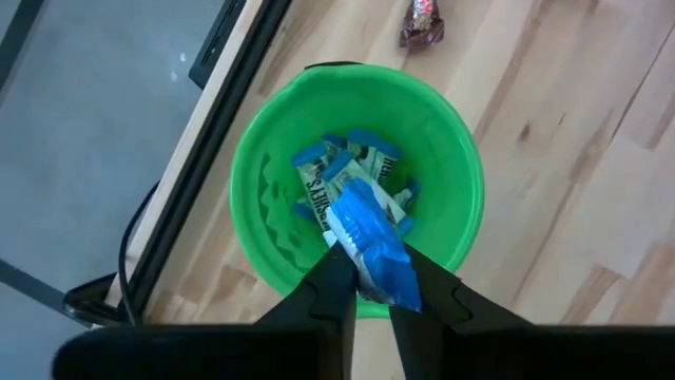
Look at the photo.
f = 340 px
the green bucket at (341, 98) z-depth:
25 cm
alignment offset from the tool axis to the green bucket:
Left: 1 cm and up: 3 cm
